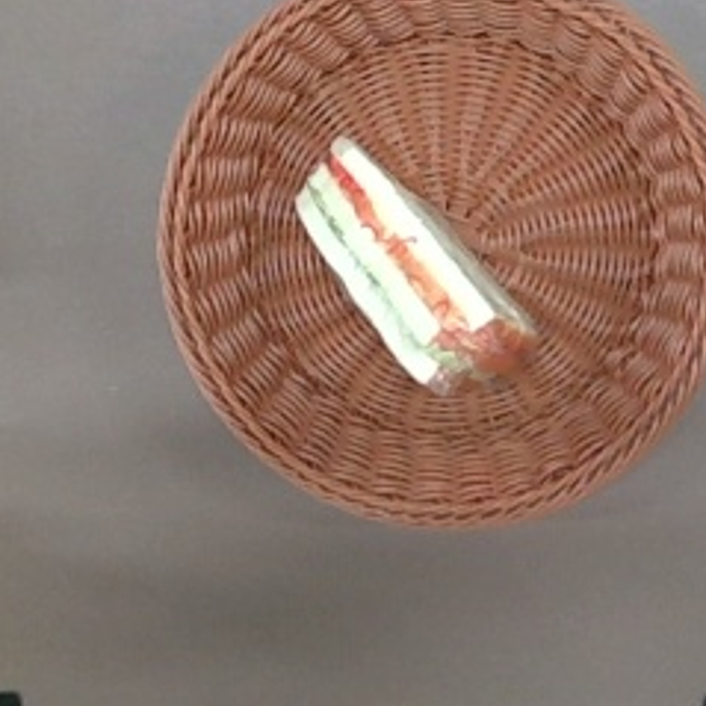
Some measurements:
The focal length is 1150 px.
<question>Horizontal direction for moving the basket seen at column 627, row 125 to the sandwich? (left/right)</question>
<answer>left</answer>
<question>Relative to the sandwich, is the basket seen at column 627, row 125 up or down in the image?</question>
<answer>up</answer>
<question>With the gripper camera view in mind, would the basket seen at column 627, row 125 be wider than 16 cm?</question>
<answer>yes</answer>
